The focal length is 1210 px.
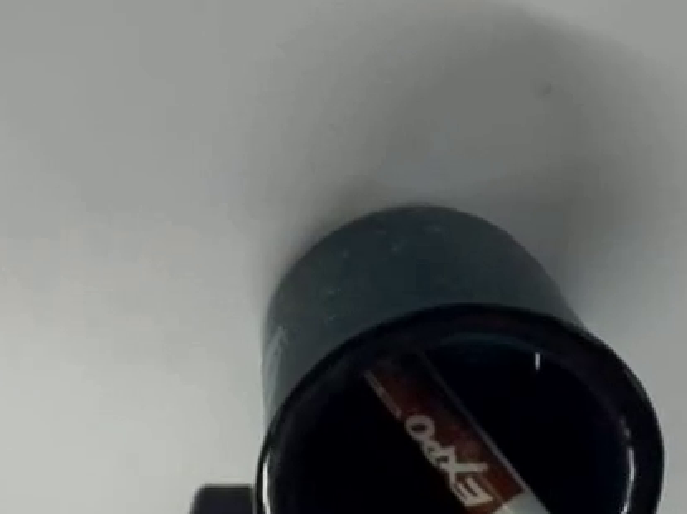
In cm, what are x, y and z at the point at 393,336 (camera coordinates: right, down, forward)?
(1.2, 1.9, 28.2)

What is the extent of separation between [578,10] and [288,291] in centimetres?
11.5

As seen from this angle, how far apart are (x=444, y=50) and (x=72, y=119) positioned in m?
0.107

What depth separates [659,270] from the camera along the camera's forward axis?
38.4cm

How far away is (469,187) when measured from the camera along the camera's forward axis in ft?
1.206

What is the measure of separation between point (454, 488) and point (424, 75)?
0.391 feet

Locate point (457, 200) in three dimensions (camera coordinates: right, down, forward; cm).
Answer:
(3.4, -1.7, 36.9)

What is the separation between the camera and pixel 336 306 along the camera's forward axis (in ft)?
1.005

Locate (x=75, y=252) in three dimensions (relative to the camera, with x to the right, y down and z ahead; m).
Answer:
(-0.079, -0.001, 0.362)

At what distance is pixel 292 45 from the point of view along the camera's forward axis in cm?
34.7

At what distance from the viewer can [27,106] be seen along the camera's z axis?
0.346 m

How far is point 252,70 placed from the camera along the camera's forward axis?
0.349 meters

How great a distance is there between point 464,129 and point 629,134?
50 mm

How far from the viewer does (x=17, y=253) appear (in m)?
0.361

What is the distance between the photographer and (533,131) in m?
0.363

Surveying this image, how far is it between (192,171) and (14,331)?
0.075 meters

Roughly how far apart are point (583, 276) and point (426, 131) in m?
0.071

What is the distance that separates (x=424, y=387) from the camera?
0.327 meters
